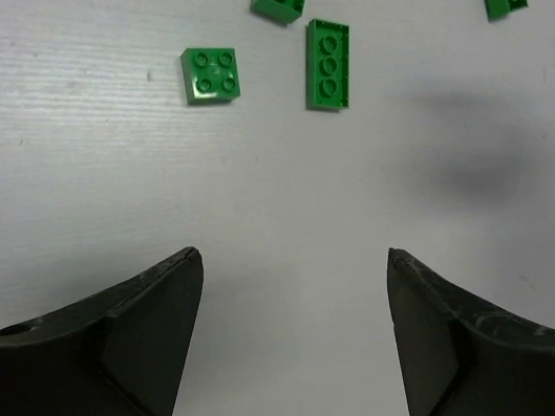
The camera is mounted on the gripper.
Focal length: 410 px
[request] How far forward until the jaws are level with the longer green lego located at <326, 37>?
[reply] 216 millimetres
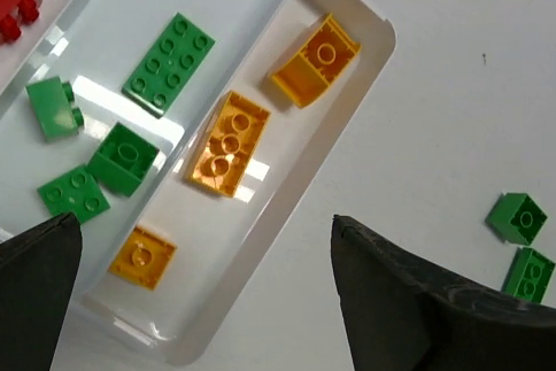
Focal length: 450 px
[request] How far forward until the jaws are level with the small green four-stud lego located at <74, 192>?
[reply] 79 millimetres
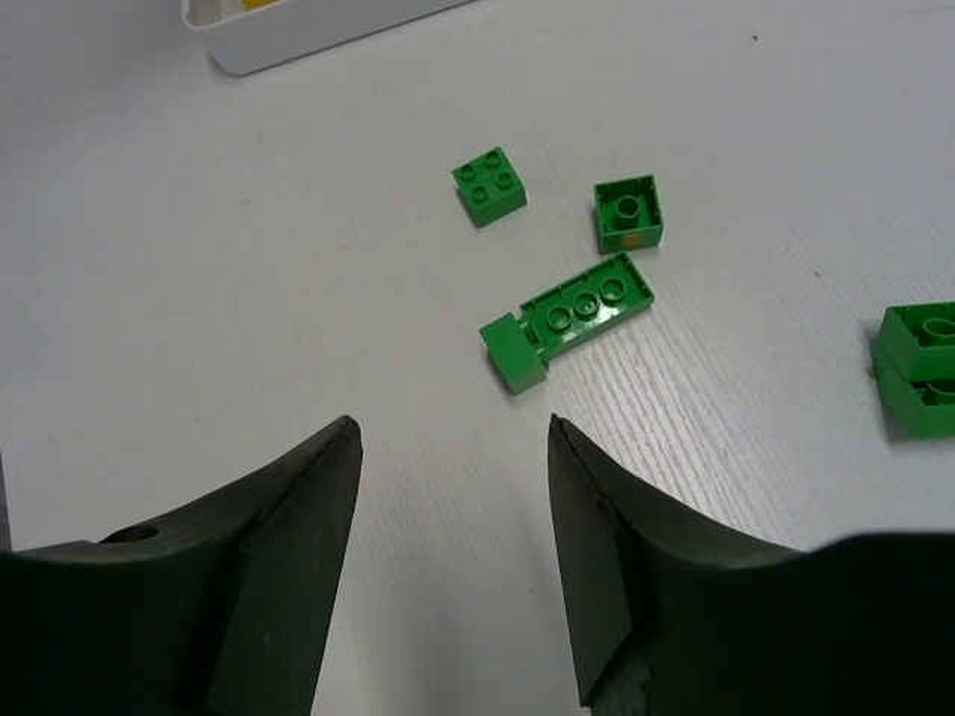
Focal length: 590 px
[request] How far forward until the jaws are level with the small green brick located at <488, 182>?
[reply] 207 millimetres
